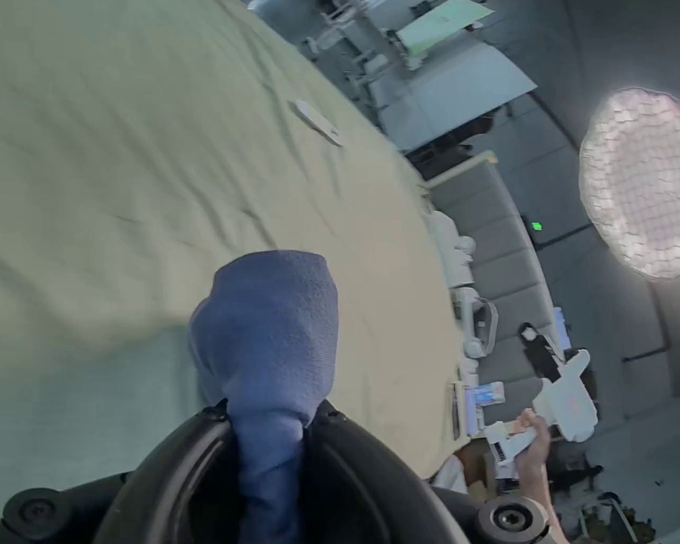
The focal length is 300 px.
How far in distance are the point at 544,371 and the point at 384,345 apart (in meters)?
0.298

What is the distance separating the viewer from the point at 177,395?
212mm

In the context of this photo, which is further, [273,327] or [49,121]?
[49,121]

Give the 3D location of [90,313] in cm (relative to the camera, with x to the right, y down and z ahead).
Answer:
(-18.5, 3.3, 17.2)

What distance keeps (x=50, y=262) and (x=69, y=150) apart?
0.113 metres

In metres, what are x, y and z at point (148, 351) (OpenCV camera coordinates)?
(-0.151, 0.065, 0.204)

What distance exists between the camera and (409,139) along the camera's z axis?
307.3cm

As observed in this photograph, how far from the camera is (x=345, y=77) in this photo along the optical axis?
330.6 centimetres

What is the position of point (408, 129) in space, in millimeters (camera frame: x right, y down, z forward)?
(823, -1593, 3149)

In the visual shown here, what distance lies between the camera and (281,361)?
0.312ft

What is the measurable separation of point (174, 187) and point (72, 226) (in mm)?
122

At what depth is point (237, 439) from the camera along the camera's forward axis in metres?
0.082

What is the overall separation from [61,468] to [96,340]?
102 mm

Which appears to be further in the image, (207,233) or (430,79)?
(430,79)

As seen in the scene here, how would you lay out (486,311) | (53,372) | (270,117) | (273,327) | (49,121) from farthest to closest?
(486,311)
(270,117)
(49,121)
(53,372)
(273,327)

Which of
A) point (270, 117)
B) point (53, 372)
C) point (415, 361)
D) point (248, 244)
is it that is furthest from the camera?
point (415, 361)

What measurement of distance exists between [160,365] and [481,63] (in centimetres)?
402.2

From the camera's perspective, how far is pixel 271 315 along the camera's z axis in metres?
0.100

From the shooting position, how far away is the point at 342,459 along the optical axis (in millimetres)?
70

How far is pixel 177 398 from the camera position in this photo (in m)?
0.210

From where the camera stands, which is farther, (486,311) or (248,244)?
(486,311)

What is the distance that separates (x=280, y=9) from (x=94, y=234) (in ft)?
13.132

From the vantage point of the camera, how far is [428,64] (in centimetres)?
336.8
